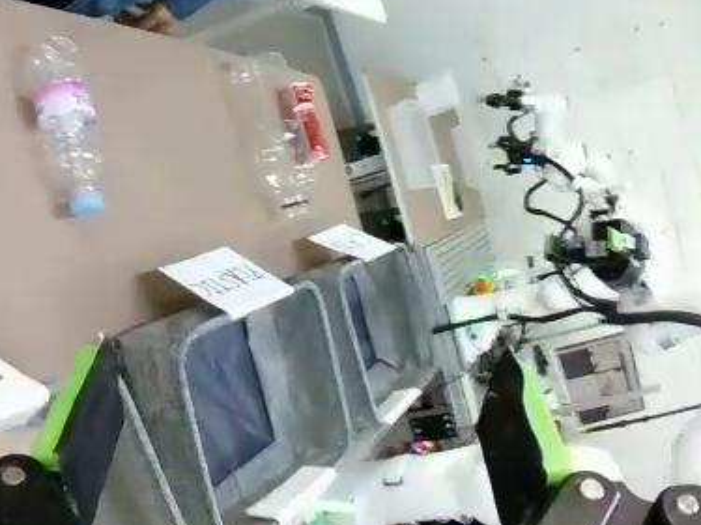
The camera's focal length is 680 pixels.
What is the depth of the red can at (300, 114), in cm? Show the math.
Actual size ≈ 12.9 cm
Edges: (293, 82), (312, 160)
Size in pixels = sqrt((312 - 293)^2 + (160 - 82)^2) = 80 px
Depth = focal length * actual size / size in pixels = 680 * 12.9 / 80 = 109.7 cm
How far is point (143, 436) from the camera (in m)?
0.502
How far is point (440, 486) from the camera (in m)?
0.966
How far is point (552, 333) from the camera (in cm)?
260.2
